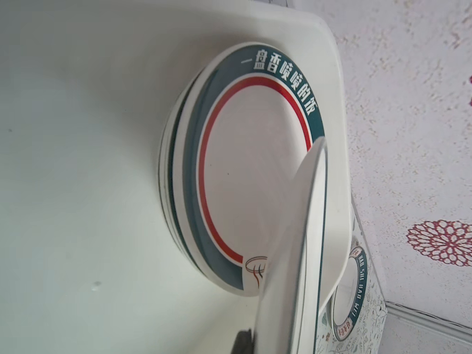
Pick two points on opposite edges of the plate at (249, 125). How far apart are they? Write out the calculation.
Actual size ≈ 15.5 cm
Edge pixels: (195, 262), (281, 51)
Size in pixels = √((281 - 195)² + (262 - 51)²) = 228 px
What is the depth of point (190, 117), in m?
0.135
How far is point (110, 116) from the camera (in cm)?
14.4
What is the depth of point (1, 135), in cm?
11.1
